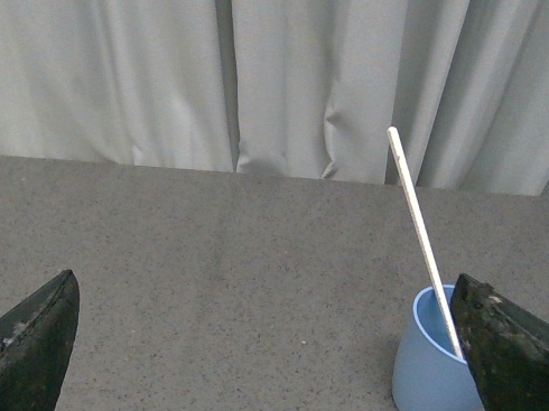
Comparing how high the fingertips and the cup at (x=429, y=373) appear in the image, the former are higher.
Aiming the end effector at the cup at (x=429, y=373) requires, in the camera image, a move down.
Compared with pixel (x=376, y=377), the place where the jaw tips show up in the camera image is higher.
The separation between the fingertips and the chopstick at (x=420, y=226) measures 25.6 cm.
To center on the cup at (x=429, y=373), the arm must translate right.
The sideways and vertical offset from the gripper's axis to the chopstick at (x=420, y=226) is 13.3 cm right and 10.7 cm down.
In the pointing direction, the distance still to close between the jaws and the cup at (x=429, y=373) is 14.0 cm.
